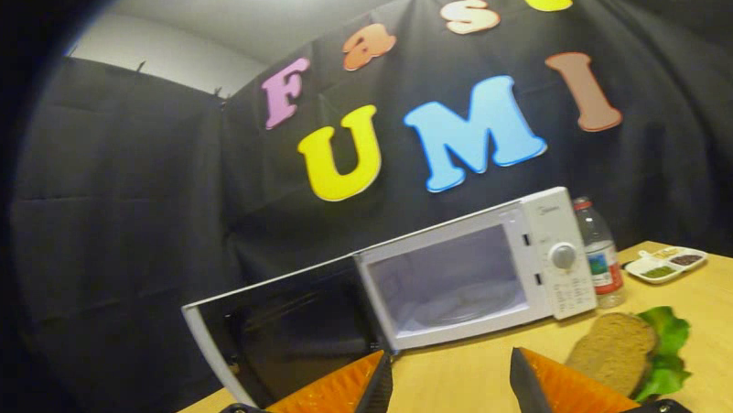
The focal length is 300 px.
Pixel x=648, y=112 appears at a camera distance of 52.0 cm.
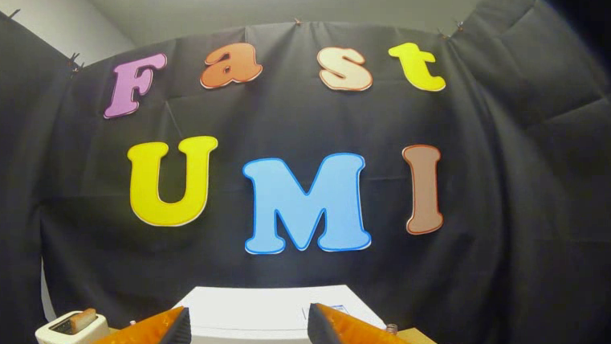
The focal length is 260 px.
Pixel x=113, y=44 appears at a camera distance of 157.2 cm.
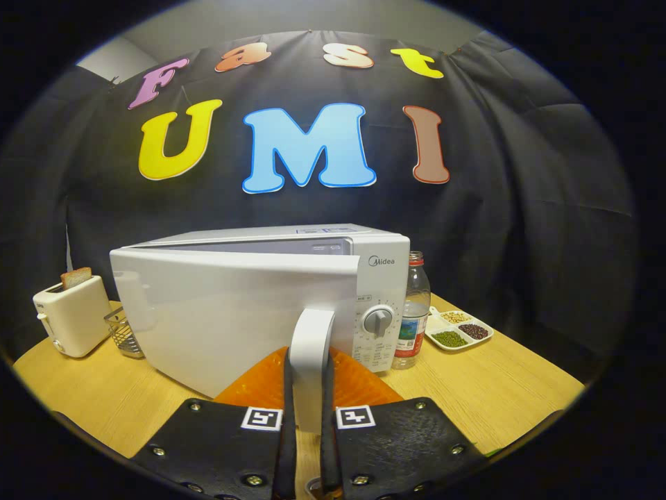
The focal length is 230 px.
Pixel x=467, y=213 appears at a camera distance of 62.9 cm.
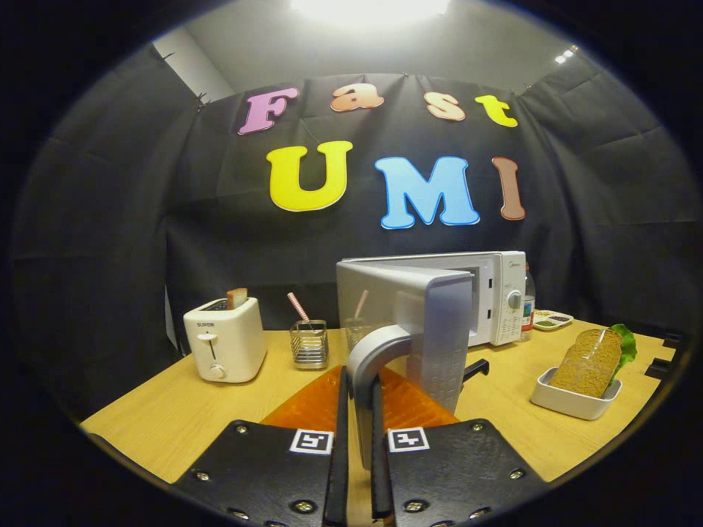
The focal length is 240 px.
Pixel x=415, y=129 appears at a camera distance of 78.0 cm.
